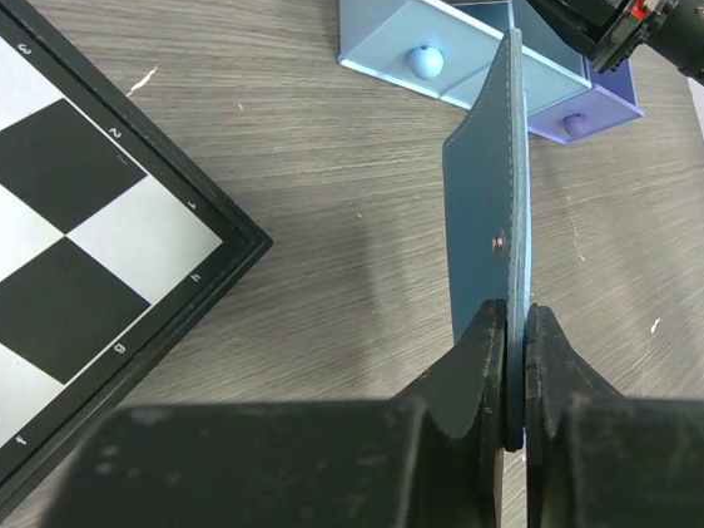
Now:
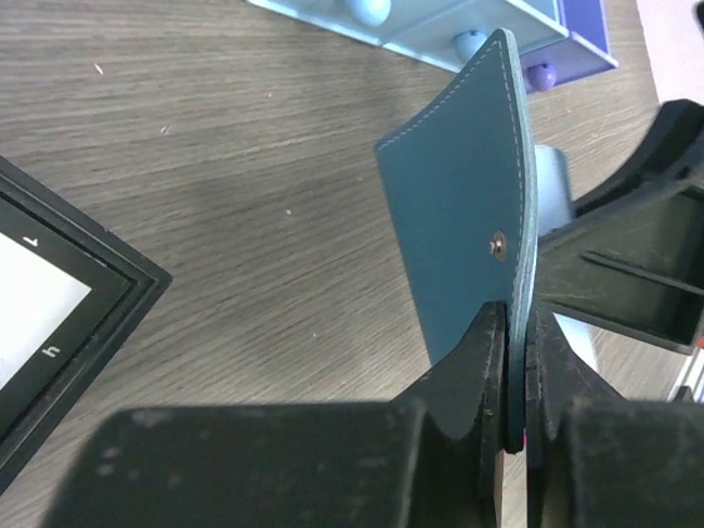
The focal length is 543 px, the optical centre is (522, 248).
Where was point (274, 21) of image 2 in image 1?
[359, 79]
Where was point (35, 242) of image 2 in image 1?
[194, 206]
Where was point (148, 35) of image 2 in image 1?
[272, 85]
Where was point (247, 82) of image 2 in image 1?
[336, 120]
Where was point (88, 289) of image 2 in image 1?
[220, 241]
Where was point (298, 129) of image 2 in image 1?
[371, 156]
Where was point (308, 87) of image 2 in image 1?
[381, 126]
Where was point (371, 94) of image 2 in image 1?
[430, 134]
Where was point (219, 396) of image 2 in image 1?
[298, 343]
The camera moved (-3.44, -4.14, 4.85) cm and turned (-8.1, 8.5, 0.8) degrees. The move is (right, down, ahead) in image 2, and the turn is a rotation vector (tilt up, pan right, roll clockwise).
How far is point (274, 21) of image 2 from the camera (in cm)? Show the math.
Same point in image 1: (359, 79)
Lens distortion: small
Corrected for the turn = (359, 79) rotated by (8.1, -8.5, -0.8) degrees = (250, -20)
Disparity in y = -20 - 21 = -41 px
Pixels from centre = -20 - 248 = -268 px
Depth = (focal length * move down - pixels from centre * move ahead) / disparity = (543 * (-4.14) - (-268) * 4.85) / (-41) = (-2248.02 - (-1299.8)) / (-41) = -948.22 / (-41) = 23.1 cm
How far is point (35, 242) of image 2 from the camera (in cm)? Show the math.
Same point in image 1: (194, 206)
Lens distortion: small
Corrected for the turn = (194, 206) rotated by (8.1, -8.5, -0.8) degrees = (62, 124)
Disparity in y = 124 - 242 = -118 px
Pixels from centre = 124 - 248 = -124 px
Depth = (focal length * move down - pixels from centre * move ahead) / disparity = (543 * (-4.14) - (-124) * 4.85) / (-118) = (-2248.02 - (-601.4)) / (-118) = -1646.62 / (-118) = 14.0 cm
